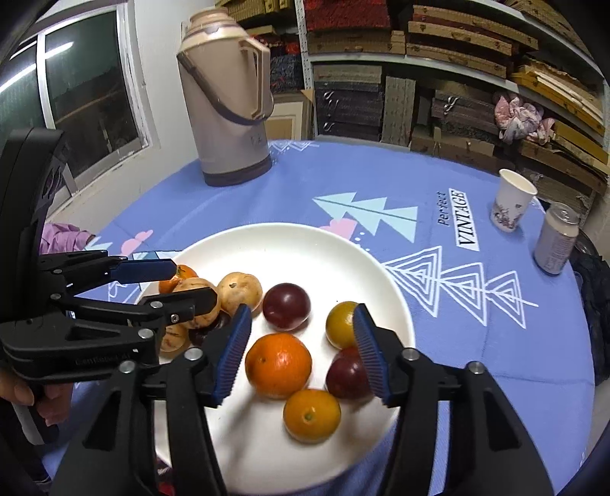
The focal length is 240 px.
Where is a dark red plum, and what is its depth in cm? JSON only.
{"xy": [286, 305], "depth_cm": 17.3}
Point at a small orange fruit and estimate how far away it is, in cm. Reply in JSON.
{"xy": [312, 415], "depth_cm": 11.1}
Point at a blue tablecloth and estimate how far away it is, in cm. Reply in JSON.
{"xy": [343, 179], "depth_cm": 40.3}
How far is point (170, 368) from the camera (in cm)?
6.3
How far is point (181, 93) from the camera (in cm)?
106.8
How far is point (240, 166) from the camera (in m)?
0.425
